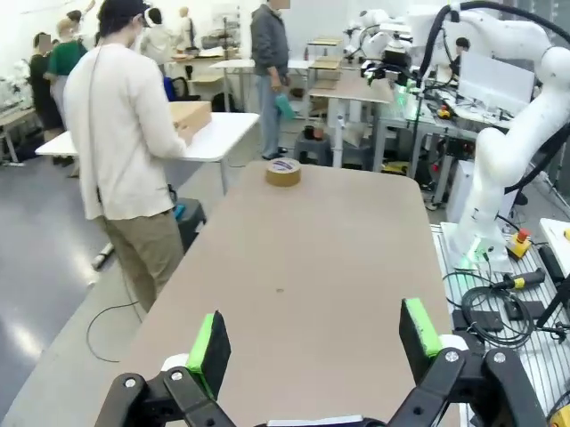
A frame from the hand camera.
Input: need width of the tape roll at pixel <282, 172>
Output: The estimated width of the tape roll at pixel <282, 172> is 10.7 cm.
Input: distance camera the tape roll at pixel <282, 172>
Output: In this image, the depth of the tape roll at pixel <282, 172> is roughly 96.9 cm.
